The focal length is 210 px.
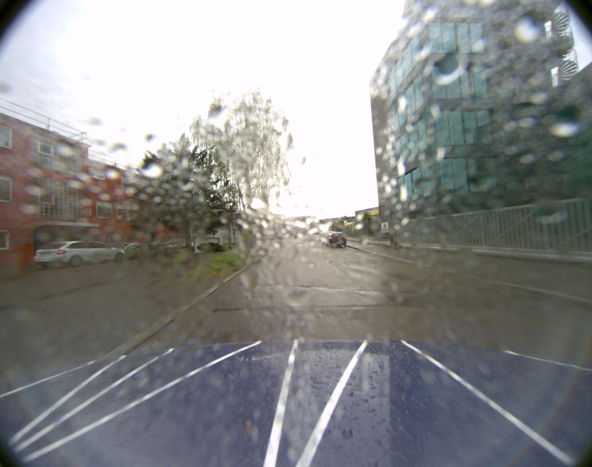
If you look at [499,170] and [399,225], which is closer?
[399,225]

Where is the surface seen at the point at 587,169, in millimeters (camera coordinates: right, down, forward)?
(21735, -4952, 15553)

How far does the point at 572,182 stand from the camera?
1671cm

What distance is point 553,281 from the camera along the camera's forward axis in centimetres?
568

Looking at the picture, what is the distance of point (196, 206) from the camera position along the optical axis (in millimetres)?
12658

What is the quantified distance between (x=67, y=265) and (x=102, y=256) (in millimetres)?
1836

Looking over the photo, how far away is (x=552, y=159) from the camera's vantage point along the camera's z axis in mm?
18183

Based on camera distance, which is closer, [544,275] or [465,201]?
[544,275]

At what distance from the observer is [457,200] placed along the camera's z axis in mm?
17295

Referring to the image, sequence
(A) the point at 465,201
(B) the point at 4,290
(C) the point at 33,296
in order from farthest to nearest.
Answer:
1. (A) the point at 465,201
2. (B) the point at 4,290
3. (C) the point at 33,296

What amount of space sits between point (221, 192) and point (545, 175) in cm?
2776

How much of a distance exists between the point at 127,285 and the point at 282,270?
18.1 ft

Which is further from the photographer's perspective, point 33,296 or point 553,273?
point 553,273

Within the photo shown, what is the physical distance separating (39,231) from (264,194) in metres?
15.6

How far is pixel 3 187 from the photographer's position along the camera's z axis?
46.6ft

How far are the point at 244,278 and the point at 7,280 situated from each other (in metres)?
9.90

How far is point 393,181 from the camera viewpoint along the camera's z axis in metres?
23.6

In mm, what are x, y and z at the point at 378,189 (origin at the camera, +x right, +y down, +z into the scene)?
(10548, -6082, 27064)

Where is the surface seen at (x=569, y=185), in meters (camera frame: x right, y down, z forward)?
(22.17, -4.07, 16.93)

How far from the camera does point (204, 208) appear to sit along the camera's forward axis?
565 inches

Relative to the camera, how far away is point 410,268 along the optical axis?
8.90 metres

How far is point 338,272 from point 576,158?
75.0 ft

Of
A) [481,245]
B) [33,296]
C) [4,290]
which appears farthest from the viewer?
[481,245]
